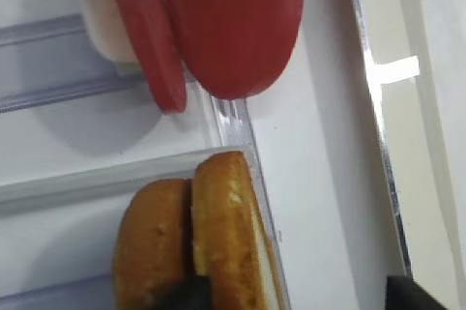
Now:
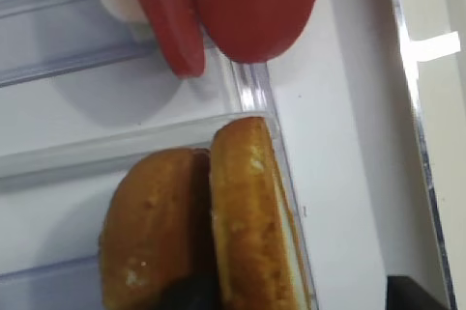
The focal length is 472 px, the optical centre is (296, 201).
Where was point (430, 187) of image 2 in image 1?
[397, 214]
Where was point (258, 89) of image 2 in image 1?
[237, 122]
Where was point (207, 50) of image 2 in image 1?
[187, 84]
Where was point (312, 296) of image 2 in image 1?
out of view
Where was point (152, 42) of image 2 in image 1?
[135, 76]
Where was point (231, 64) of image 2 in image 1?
[211, 98]
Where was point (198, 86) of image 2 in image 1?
[178, 118]
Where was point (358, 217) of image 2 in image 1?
[330, 241]
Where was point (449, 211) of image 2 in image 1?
[414, 235]
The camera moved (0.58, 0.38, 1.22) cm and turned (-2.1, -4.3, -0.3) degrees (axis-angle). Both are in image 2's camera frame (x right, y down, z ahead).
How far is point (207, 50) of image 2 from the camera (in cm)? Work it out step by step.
In image 1: (187, 84)
Lens distortion: small
Corrected for the turn = (187, 84) rotated by (2.1, 4.3, 0.3) degrees = (224, 67)
Shift in x = 224 − 207 = 17 px
Pixels from centre = 224 − 296 = -72 px
Depth = (focal length × move right − pixels from centre × move ahead) / shift = (472 × 0.58 − (-72) × 1.22) / 17 = (273.76 − (-87.84)) / 17 = 361.6 / 17 = 21.3 cm
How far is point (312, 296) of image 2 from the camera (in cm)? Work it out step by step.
In image 1: out of view, so can't triangulate
Estimated depth ≈ 22.2 cm
